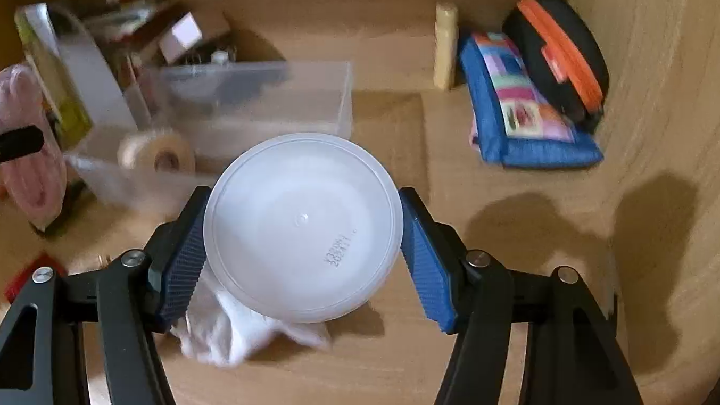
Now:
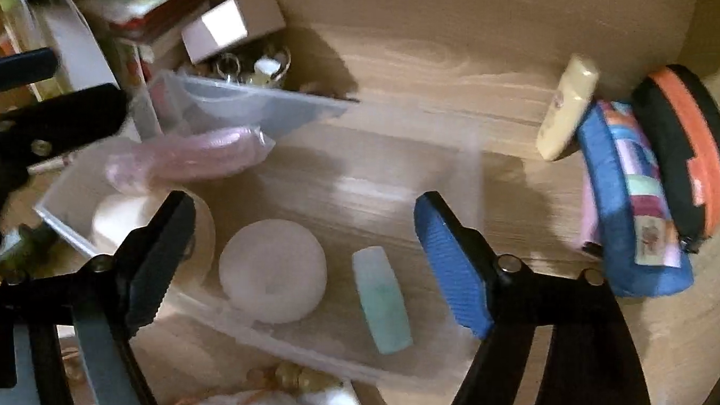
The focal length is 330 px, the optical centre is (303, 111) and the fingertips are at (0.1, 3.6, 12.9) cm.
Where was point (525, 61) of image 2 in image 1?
[408, 19]
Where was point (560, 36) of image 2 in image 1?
out of view
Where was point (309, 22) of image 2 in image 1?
[248, 24]
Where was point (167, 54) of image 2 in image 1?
[150, 60]
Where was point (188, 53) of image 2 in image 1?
[165, 57]
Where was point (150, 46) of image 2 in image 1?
[138, 54]
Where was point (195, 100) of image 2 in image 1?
[172, 87]
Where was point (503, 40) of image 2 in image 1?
[385, 7]
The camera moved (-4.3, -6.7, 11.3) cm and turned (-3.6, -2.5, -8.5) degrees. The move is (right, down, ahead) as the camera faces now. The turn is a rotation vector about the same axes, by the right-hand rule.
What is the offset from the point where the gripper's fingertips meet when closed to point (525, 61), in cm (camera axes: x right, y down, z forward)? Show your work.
Same point in image 1: (408, 19)
Lens distortion: too large to triangulate
Estimated depth ≈ 24.9 cm
Right of the camera ≈ 20.3 cm
Down from the camera ≈ -4.6 cm
From the fingertips = (right, down, depth) - fingertips = (20.3, -4.6, 24.9) - (0.1, 3.6, 12.9) = (20.2, -8.2, 12.0) cm
Would closing now pinch that exact spot? no
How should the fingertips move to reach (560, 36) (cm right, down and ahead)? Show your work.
Same point in image 1: out of view, so can't triangulate
Estimated depth ≈ 22.0 cm
Right of the camera ≈ 22.7 cm
Down from the camera ≈ -6.6 cm
From the fingertips = (right, down, depth) - fingertips = (22.7, -6.6, 22.0) - (0.1, 3.6, 12.9) = (22.6, -10.2, 9.1) cm
Would closing now pinch that exact spot? no
